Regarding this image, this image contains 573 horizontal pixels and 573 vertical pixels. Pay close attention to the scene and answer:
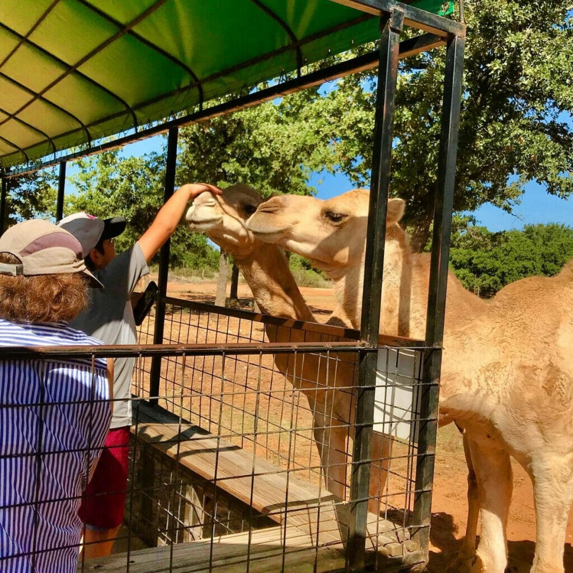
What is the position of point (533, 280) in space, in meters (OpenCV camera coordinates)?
(1.72, -0.04, 4.24)

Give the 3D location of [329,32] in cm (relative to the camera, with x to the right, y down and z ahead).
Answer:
(26, -153, 365)

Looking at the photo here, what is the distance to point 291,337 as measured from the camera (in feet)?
14.1

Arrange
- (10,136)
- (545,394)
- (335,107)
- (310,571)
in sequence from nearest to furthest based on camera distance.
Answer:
(310,571) → (545,394) → (10,136) → (335,107)

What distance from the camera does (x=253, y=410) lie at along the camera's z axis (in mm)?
8414

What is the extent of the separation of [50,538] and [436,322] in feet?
6.44

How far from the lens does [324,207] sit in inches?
167

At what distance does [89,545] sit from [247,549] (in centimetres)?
102

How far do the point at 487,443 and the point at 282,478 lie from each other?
57.9 inches

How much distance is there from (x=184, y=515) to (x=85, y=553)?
1523 mm

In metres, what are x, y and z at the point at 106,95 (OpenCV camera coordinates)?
(-1.63, -1.73, 5.50)

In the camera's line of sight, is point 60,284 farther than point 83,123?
No

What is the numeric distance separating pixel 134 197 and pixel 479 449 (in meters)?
20.9

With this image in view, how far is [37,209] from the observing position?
2273 cm

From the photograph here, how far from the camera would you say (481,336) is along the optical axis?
3.91m

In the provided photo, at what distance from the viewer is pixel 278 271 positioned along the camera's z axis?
15.7ft

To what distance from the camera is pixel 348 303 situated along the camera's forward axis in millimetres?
4188

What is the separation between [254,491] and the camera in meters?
3.64

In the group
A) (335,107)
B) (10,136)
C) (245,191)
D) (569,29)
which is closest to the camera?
(245,191)

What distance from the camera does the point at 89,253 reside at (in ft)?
10.1

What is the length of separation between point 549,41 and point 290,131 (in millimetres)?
7506
